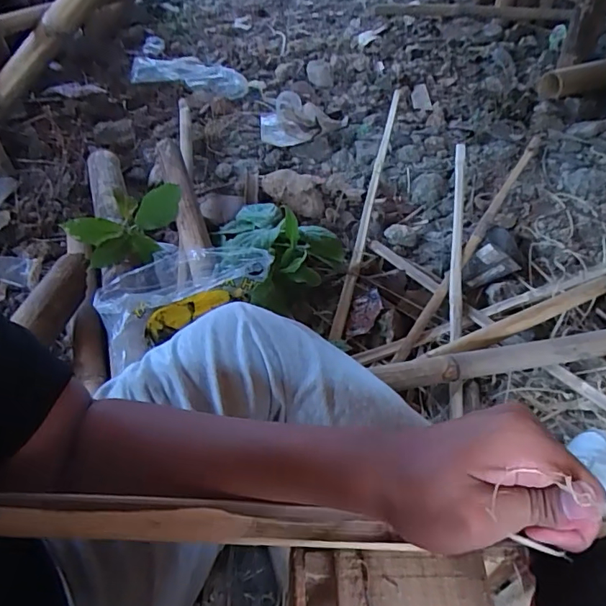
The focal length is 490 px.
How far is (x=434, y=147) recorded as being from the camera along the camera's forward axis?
4.500ft

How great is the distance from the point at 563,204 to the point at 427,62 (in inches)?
39.20

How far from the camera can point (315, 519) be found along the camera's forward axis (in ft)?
0.967

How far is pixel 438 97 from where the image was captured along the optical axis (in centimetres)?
165.4

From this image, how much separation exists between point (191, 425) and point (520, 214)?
1075 millimetres

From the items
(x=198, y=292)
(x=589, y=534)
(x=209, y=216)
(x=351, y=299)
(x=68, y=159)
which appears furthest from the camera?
(x=68, y=159)

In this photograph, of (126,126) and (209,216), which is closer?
(209,216)

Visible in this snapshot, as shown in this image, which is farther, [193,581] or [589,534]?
[193,581]

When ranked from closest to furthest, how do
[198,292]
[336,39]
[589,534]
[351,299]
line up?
[589,534] → [198,292] → [351,299] → [336,39]

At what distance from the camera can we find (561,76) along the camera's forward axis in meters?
1.556

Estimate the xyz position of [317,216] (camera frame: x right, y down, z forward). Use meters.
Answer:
(0.036, -0.208, 1.190)

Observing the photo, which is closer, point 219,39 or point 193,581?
point 193,581

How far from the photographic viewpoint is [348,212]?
1.215 meters

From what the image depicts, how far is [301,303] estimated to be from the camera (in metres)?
0.988

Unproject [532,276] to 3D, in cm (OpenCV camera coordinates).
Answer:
(49.4, -5.8, 105.6)

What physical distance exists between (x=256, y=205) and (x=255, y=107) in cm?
73.0

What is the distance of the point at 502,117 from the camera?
149.7cm

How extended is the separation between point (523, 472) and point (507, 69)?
180.5 centimetres

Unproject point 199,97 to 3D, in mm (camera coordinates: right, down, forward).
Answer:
(-336, -668, 1622)

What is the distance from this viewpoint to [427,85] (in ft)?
5.644

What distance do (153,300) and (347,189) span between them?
0.692 metres

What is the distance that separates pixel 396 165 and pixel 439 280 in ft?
1.445

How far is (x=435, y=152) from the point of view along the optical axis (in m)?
1.354
